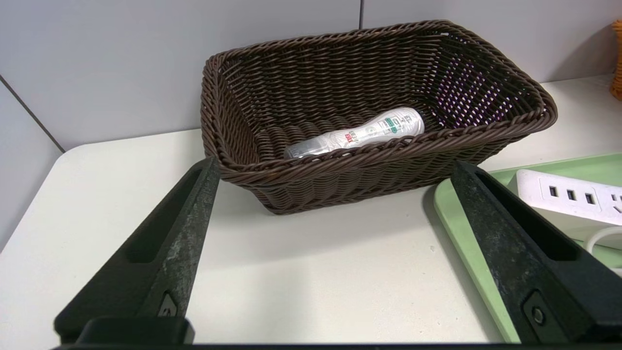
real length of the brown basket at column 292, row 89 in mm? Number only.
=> 297
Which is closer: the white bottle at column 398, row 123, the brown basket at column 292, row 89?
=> white bottle
